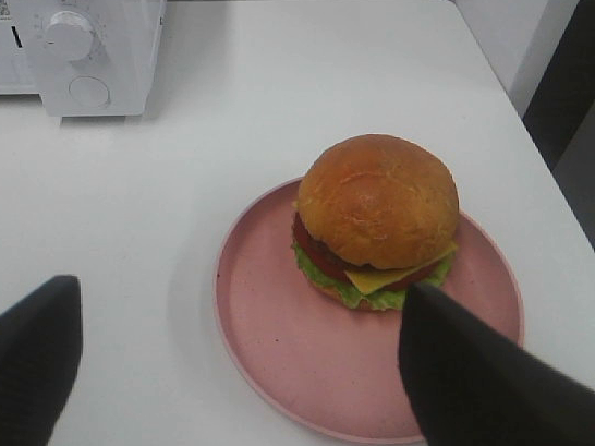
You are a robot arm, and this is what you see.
Operator: Going 46 centimetres along the direction the fingers point: short of the burger still? (Y/N)
Robot: N
Operator: Gripper needs to face the pink plate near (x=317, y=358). What's the shift across and up/down?
Robot: 5.0 centimetres to the right, 16.4 centimetres down
Operator: Teleop check — nudging the hand 8 centimetres forward, would it still be short of the pink plate? (Y/N)
Robot: Y
Operator: quick check: the round button near (x=87, y=91) left or right of the tool tip
Robot: left
Operator: am I lined up on the burger to within 5 centimetres
(Y/N)
Robot: N
Operator: If the hand keeps moving straight where it points, how far until the fingertips are level with the round button near (x=87, y=91)?
Robot: 38.2 centimetres
